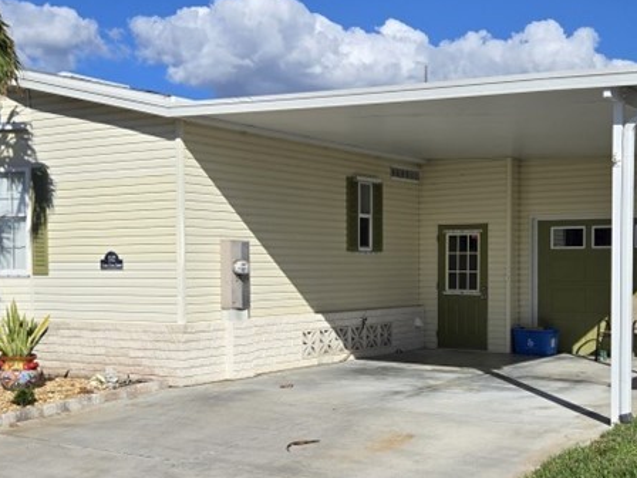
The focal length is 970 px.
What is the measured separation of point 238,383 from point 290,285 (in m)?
1.95

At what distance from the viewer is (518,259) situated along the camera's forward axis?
15.5m

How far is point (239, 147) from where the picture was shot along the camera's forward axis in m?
12.5

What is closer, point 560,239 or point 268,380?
point 268,380

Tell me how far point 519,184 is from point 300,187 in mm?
3972

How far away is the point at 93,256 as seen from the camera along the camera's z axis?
12.4 m

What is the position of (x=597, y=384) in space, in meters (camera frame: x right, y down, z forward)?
(3.37, 1.76, 11.51)

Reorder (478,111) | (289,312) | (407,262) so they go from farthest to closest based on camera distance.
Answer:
(407,262) → (289,312) → (478,111)

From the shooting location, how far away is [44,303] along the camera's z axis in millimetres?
12799

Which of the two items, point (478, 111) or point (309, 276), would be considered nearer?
point (478, 111)

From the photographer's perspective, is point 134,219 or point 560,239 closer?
point 134,219

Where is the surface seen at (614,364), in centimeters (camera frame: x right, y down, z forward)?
(279, 118, 898)

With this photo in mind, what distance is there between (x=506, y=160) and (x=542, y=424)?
7.11m

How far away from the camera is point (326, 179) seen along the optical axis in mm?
14091

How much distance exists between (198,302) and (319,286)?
255cm

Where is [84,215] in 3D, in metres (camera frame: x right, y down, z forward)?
(-2.98, -0.29, 12.49)

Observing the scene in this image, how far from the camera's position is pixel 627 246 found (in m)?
9.02

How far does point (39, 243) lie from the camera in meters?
12.9

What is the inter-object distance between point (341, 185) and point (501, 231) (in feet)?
9.36

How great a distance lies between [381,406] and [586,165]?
6.62m

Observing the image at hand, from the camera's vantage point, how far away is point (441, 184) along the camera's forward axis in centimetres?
1609

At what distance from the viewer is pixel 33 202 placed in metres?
13.0

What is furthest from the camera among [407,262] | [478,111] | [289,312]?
[407,262]
